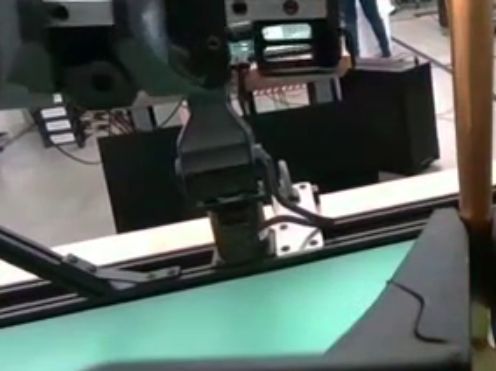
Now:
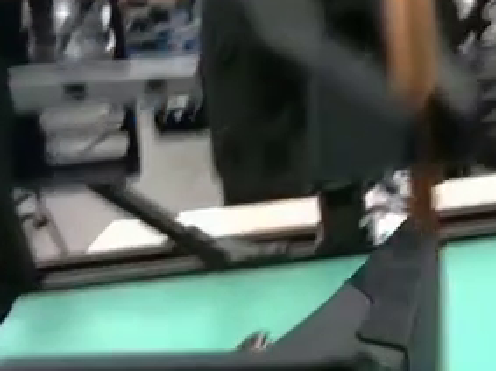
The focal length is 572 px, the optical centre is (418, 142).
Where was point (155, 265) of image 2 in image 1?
[24, 307]
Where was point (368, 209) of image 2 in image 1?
[267, 221]
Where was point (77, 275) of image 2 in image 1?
out of view
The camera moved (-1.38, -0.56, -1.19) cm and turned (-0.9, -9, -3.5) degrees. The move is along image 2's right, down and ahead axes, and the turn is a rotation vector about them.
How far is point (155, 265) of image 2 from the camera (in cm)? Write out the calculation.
Match in image 1: (24, 307)
Lens distortion: too large to triangulate
Estimated depth ≈ 64.5 cm
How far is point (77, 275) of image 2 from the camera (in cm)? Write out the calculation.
Match in image 1: out of view, so can't triangulate
Estimated depth ≈ 63.6 cm
